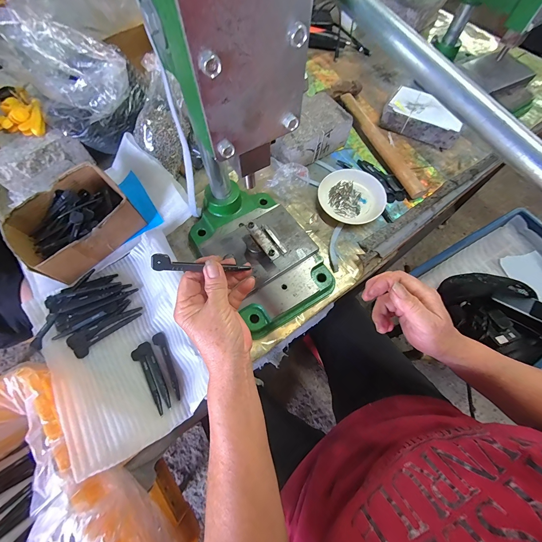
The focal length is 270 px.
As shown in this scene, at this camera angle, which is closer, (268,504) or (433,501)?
(433,501)

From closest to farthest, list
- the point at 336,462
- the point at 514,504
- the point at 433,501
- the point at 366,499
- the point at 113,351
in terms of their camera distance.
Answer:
the point at 514,504, the point at 433,501, the point at 366,499, the point at 336,462, the point at 113,351

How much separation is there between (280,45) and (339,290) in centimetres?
33.0

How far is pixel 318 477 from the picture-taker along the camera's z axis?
312 mm

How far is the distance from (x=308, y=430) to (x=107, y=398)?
0.31m

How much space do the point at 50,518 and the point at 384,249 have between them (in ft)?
1.83

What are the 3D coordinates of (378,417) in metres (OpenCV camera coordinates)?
(0.147, 0.201, 0.366)

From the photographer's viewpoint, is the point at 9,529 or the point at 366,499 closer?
the point at 366,499

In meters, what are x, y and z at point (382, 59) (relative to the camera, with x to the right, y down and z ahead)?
(0.271, -0.512, 0.644)

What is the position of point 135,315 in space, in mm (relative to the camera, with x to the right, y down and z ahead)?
(-206, 68, 405)

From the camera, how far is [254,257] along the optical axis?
39.0 cm

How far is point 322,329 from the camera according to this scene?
476 millimetres

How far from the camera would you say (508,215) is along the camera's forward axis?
683 mm

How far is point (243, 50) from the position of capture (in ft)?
0.49

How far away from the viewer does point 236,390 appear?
0.829ft

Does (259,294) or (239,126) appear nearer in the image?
(239,126)

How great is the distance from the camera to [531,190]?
108.6 cm

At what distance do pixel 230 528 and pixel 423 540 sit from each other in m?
0.15

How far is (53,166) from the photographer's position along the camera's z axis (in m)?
0.47

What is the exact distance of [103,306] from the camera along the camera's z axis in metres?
0.40

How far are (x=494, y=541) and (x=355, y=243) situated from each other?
0.36m

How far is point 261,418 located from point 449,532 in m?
0.17

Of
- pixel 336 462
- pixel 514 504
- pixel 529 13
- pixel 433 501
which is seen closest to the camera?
pixel 514 504
